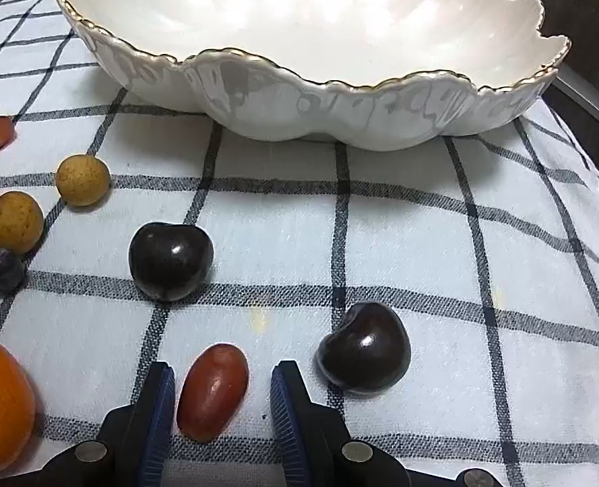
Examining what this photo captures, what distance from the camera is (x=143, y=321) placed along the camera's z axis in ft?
0.433

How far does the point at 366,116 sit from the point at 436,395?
0.312 feet

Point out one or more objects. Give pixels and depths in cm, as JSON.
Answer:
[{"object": "worktop", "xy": [520, 269], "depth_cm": 16.3}, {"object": "dark cherry", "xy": [365, 347], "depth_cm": 11.7}, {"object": "small red grape", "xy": [213, 391], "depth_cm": 10.9}, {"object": "big white bowl", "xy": [311, 20], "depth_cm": 27.0}]

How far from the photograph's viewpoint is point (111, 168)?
0.173 meters

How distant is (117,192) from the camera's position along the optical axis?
0.164 m

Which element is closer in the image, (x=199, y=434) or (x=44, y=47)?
(x=199, y=434)

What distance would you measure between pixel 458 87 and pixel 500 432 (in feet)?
0.371

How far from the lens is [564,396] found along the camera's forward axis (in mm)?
126

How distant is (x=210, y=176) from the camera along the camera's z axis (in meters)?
0.175

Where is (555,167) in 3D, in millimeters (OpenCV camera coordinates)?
(149, -44, 203)

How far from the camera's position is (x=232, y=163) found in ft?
0.596

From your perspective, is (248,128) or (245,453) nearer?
(245,453)

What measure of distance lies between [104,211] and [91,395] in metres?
0.078

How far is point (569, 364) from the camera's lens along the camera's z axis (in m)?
0.134

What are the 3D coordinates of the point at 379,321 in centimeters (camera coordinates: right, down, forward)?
(2.4, 2.3, 12.1)

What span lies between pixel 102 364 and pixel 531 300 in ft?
0.546

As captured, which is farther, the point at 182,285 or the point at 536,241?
the point at 536,241

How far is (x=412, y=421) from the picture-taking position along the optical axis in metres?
0.123
